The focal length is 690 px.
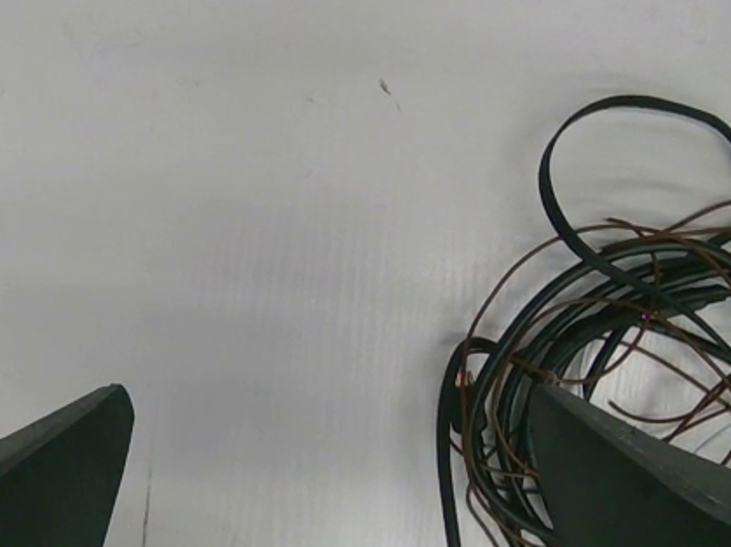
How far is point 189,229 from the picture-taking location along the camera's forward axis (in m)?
0.307

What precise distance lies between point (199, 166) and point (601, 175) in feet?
0.580

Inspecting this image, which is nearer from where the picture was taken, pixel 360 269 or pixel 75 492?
pixel 75 492

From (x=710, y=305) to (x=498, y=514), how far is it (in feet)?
0.418

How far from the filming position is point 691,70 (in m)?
0.302

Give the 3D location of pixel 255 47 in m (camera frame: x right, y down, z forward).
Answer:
(-0.051, -0.101, 0.311)

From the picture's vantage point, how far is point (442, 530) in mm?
296

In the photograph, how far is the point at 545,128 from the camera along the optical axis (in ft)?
0.997

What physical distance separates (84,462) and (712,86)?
11.50 inches

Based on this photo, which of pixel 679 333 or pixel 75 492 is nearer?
pixel 75 492

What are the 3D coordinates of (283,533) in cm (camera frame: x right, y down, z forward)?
(-3.8, 11.9, 29.9)

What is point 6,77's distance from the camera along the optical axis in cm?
31.5

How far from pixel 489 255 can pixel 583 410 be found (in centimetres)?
18.2

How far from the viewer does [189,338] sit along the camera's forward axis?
0.997 ft

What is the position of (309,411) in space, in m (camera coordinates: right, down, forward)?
(-0.027, 0.063, 0.301)

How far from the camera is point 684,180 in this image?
300 millimetres

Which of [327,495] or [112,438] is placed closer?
[112,438]

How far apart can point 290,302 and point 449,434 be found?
0.297ft

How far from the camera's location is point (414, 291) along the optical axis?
302 mm

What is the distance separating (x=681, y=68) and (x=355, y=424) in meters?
0.208

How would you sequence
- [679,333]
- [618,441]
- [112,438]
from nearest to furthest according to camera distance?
[618,441]
[112,438]
[679,333]

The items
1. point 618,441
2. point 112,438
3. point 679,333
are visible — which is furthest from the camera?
point 679,333

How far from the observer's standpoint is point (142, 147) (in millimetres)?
310
